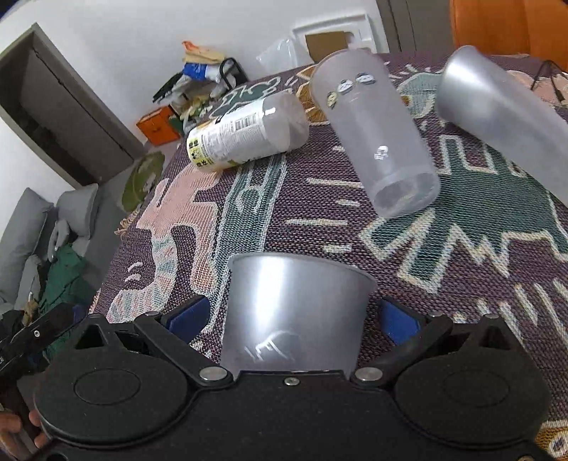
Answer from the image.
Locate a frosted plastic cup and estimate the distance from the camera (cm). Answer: (291, 319), 10.2 cm
